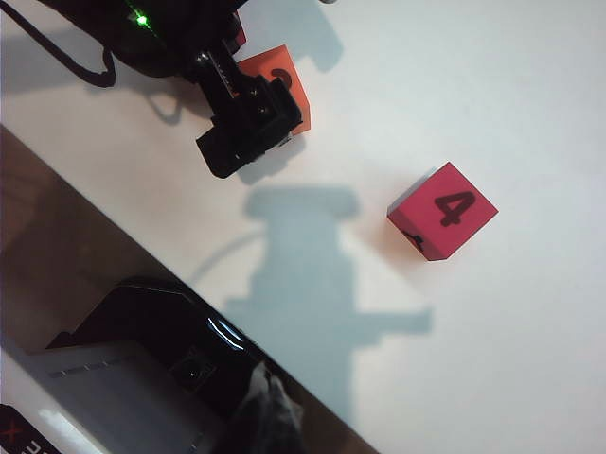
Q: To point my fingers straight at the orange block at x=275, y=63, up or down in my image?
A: Up, in its own frame.
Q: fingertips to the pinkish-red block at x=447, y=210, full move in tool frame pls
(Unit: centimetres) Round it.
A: It's 10 cm to the right, 7 cm down and 21 cm forward.
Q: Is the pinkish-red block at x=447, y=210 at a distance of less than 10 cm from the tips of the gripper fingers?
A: nope
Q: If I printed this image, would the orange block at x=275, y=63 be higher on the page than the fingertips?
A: Yep.
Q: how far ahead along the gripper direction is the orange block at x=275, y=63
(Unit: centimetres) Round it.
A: The orange block at x=275, y=63 is 27 cm ahead.
